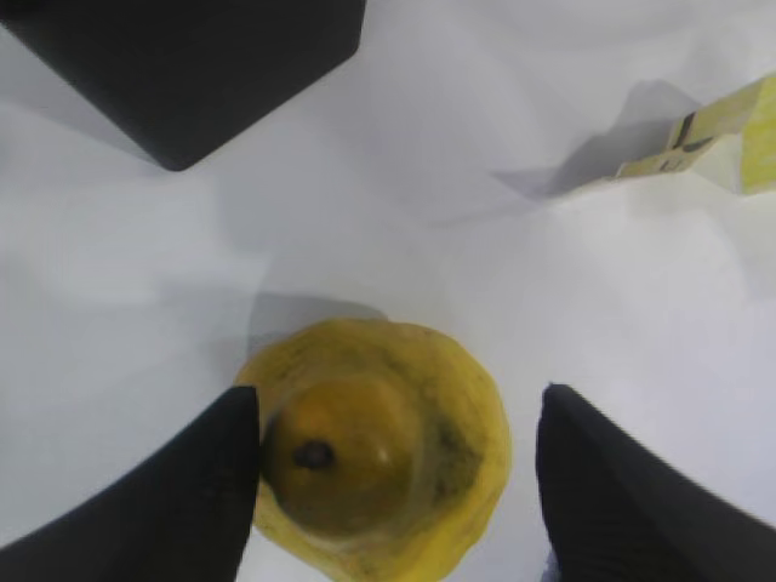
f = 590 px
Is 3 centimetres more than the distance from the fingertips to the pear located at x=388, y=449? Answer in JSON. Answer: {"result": true}
